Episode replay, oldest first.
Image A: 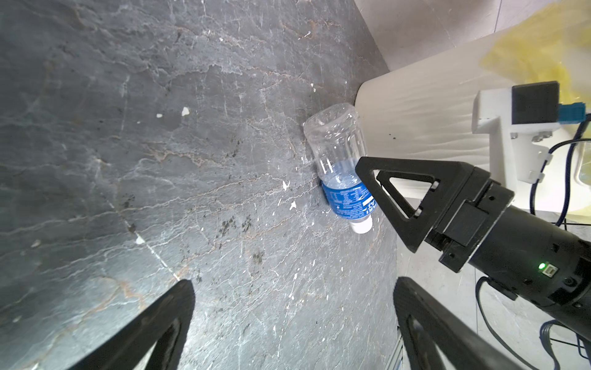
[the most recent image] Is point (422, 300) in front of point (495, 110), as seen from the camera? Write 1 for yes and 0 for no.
1
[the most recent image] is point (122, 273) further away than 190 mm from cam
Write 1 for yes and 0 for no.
0
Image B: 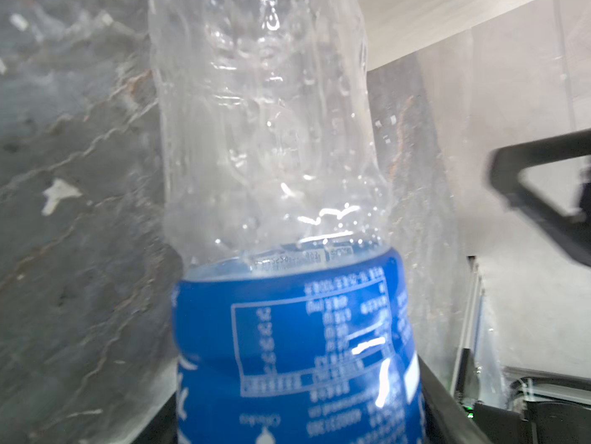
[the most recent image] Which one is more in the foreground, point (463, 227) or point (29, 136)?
point (29, 136)
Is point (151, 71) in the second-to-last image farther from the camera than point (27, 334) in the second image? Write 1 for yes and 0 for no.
1
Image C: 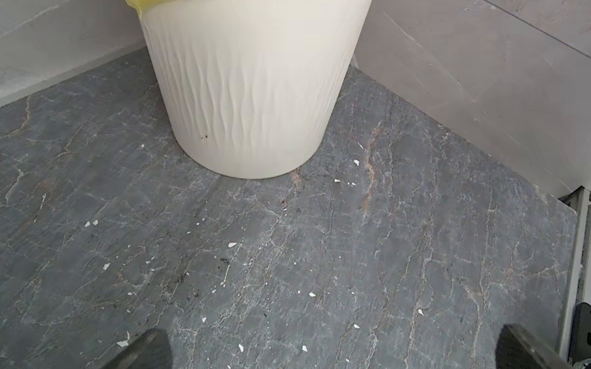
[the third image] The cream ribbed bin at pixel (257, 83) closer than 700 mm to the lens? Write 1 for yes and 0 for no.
1
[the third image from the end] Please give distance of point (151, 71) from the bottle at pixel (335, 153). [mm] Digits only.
175
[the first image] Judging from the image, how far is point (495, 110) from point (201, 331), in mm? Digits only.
273
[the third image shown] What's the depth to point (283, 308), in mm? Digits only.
370
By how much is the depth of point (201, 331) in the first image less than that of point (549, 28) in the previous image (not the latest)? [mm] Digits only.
233
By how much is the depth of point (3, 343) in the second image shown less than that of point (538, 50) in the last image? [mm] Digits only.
369
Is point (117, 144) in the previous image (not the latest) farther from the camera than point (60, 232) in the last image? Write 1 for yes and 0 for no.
0
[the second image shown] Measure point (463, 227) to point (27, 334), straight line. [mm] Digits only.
636
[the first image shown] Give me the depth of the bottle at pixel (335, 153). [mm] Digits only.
233
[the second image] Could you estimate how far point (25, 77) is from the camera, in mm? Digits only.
92
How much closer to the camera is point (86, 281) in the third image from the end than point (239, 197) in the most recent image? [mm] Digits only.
335
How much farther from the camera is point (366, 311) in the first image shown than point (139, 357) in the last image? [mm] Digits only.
307
